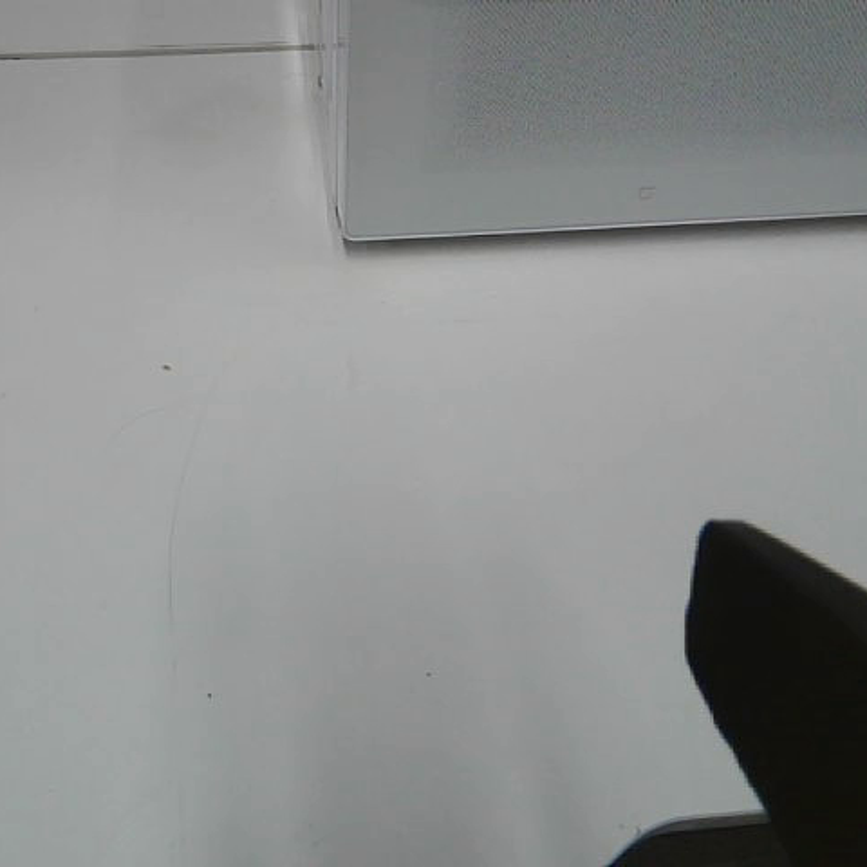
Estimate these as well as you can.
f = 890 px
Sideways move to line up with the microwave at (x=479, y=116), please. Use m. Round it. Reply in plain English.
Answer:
About 0.08 m to the right.
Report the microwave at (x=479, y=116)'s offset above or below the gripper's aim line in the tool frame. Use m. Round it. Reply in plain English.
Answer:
Moving 0.04 m up aligns it.
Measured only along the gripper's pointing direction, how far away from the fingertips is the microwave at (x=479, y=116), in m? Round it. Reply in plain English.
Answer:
About 0.38 m, forward only.
